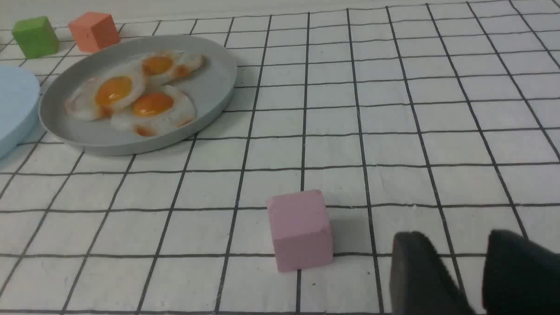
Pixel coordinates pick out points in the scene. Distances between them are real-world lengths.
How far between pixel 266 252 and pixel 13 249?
179 mm

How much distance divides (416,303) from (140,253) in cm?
23.8

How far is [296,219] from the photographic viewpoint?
244mm

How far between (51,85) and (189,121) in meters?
0.153

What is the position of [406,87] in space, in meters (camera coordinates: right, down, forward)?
(0.118, -0.065, 0.392)

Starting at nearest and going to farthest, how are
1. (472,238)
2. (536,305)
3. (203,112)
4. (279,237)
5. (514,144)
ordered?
1. (536,305)
2. (279,237)
3. (472,238)
4. (514,144)
5. (203,112)

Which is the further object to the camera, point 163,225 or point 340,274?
point 163,225

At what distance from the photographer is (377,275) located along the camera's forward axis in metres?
0.253

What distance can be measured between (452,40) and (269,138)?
23.6cm

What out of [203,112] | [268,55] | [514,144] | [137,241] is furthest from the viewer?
[268,55]

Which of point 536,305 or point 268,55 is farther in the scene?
point 268,55

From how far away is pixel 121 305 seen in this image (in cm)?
25.7

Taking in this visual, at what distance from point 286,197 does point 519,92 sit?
248mm

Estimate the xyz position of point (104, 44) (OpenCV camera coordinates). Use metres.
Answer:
(-0.205, -0.132, 0.498)

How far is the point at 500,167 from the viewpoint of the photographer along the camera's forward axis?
306 mm

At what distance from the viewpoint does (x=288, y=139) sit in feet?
1.163

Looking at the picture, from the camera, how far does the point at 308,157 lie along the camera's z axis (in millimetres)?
335

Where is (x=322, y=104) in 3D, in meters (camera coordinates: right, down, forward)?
(0.039, -0.049, 0.386)

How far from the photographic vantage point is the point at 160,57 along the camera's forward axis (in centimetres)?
45.2

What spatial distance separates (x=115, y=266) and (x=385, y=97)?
0.262 metres

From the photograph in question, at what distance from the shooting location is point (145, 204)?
1.035 feet

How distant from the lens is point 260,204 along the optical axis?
0.999 feet

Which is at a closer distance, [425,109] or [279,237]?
[279,237]
